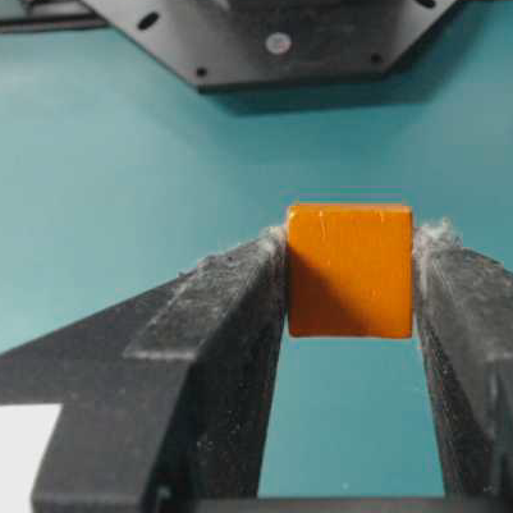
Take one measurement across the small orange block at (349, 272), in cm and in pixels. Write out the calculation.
True span ≈ 2.6 cm
Edges: (349, 204), (349, 337)
Apparent span = 337 - 204 = 133 px
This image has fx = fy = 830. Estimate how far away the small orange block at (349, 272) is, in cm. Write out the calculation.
Distance = focal length × true span / apparent span = 830 × 2.6 / 133 = 16.2 cm
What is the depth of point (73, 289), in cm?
34.9
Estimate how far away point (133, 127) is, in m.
0.381
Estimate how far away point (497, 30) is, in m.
0.395
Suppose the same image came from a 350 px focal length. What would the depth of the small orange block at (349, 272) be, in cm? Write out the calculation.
Distance = focal length × true span / apparent span = 350 × 2.6 / 133 = 6.8 cm
